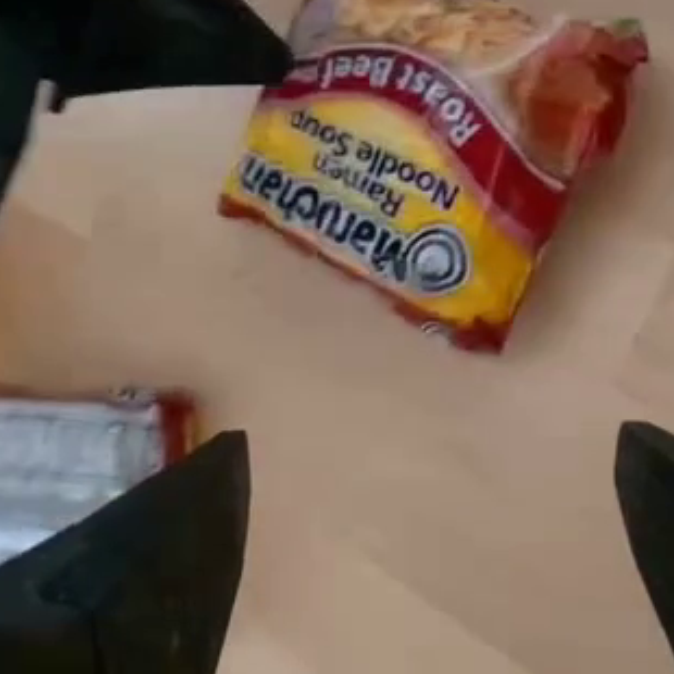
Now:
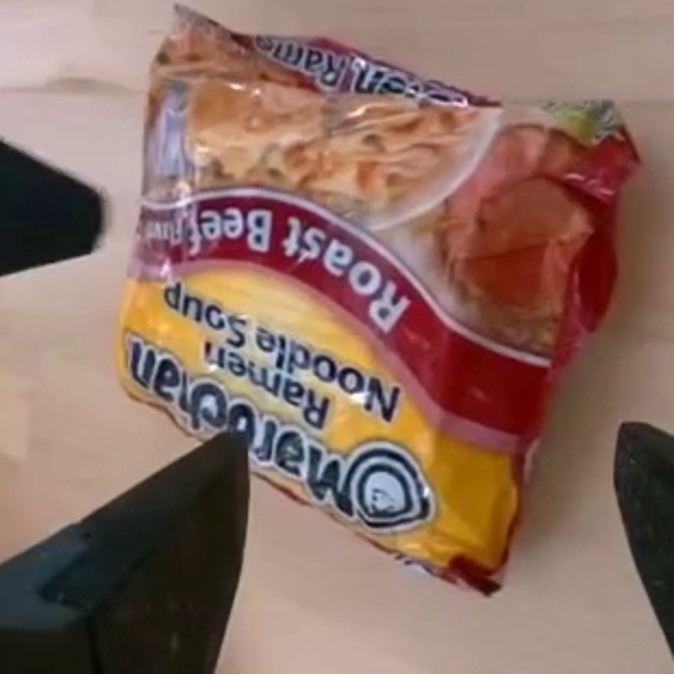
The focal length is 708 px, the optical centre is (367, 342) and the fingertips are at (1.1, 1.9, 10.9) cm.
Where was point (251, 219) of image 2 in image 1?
[376, 63]
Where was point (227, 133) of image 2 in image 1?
[371, 5]
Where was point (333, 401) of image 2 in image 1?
[407, 196]
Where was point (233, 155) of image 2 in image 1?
[374, 19]
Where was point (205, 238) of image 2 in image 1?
[335, 75]
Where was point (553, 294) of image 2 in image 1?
[577, 141]
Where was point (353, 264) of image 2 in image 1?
[446, 98]
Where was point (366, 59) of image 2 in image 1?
out of view
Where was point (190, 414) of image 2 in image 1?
[284, 210]
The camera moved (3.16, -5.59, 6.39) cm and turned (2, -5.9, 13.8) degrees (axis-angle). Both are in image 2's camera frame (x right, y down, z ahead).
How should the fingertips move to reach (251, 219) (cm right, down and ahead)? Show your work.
Match in image 1: (376, 63)
Lens distortion: small
Corrected for the turn = (376, 63) rotated by (-2, 5.9, -13.8) degrees = (385, 88)
Parallax in x = 385 - 251 = 134 px
Pixels from centre = 385 - 367 = 18 px
Depth = (focal length * move right - pixels from centre * move ahead) / parallax = (708 * 3.16 - 18 * 6.39) / 134 = (2237.28 - 115.02) / 134 = 2122.26 / 134 = 15.8 cm
Right of the camera = (x - centre x) * depth / focal length = (251 - 367) * 15.8 / 708 = -2.6 cm
Down from the camera = (y - centre y) * depth / focal length = (219 - 342) * 15.8 / 708 = -2.7 cm
From the fingertips = (right, down, depth) - fingertips = (-2.6, -2.7, 15.8) - (1.1, 1.9, 10.9) = (-3.7, -4.6, 4.9) cm
Between the fingers? no
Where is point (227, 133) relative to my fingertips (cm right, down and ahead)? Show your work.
Match in image 1: (371, 5)
Lens distortion: small
Corrected for the turn = (371, 5) rotated by (-2, 5.9, -13.8) degrees = (366, 35)
Parallax in x = 366 - 227 = 139 px
Pixels from centre = 366 - 367 = -1 px
Depth = (focal length * move right - pixels from centre * move ahead) / parallax = (708 * 3.16 - (-1) * 6.39) / 139 = (2237.28 - (-6.39)) / 139 = 2243.67 / 139 = 16.1 cm
Right of the camera = (x - centre x) * depth / focal length = (227 - 367) * 16.1 / 708 = -3.2 cm
Down from the camera = (y - centre y) * depth / focal length = (133 - 342) * 16.1 / 708 = -4.8 cm
From the fingertips = (right, down, depth) - fingertips = (-3.2, -4.8, 16.1) - (1.1, 1.9, 10.9) = (-4.3, -6.7, 5.2) cm
Between the fingers? no
